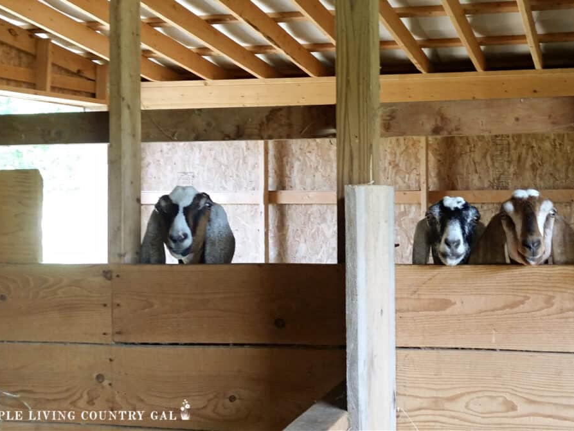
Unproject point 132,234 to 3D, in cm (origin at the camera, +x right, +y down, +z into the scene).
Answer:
(-53, 6, 266)

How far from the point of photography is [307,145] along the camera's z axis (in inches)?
435

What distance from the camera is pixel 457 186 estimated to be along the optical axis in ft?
34.8

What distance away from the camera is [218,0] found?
663cm

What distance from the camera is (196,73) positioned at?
9.82 metres

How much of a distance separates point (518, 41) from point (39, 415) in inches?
282

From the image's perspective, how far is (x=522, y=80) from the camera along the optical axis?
916cm

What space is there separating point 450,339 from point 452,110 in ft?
2.75

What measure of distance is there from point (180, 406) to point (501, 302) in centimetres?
107

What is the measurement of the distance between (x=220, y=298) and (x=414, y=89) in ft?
24.5

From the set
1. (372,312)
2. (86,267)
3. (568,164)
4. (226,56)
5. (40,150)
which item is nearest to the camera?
(372,312)

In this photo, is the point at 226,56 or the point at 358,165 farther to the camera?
the point at 226,56

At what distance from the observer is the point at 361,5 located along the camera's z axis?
7.52 feet

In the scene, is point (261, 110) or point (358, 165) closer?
point (358, 165)

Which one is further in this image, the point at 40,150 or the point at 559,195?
the point at 40,150

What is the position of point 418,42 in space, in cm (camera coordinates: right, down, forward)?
(148, -196, 875)

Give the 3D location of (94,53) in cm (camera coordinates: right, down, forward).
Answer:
(-218, -184, 882)

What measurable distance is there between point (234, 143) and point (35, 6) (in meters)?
4.15

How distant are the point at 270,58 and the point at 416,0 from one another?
10.0 feet

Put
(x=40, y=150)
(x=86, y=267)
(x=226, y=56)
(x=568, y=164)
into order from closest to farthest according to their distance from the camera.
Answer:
(x=86, y=267)
(x=226, y=56)
(x=568, y=164)
(x=40, y=150)

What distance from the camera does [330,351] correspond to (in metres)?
2.43

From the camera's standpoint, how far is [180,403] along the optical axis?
2526 millimetres

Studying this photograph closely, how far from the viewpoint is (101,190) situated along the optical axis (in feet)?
39.8
